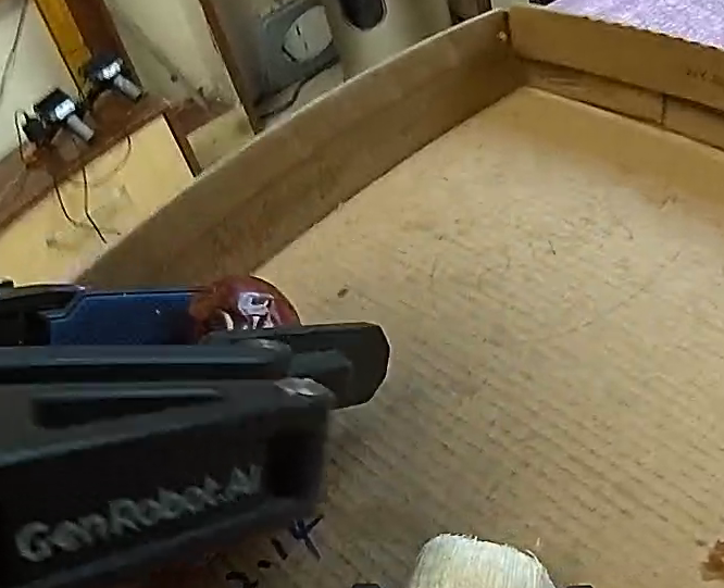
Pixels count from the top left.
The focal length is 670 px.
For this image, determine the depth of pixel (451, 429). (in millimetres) 155 mm.
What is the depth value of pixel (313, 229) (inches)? 9.1 in.
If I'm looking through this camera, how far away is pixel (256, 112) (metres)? 2.072 m.
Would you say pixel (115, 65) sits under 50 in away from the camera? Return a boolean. False
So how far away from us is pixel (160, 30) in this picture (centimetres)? 184.2 cm.
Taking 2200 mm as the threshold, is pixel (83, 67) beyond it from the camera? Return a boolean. False
